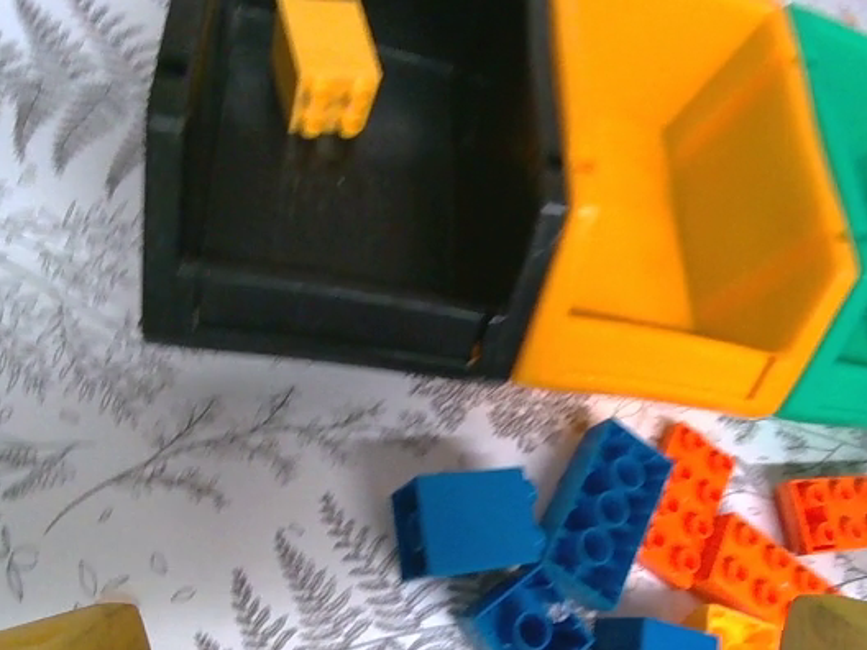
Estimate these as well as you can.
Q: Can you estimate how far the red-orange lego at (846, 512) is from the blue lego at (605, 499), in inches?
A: 4.8 in.
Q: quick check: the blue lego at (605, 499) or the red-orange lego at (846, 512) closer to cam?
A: The blue lego.
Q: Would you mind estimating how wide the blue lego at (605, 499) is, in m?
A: 0.035 m.
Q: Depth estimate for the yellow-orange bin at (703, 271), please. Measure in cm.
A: 30.2 cm.
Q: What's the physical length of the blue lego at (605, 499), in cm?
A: 6.7 cm.
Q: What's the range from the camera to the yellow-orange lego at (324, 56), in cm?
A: 24.1 cm.
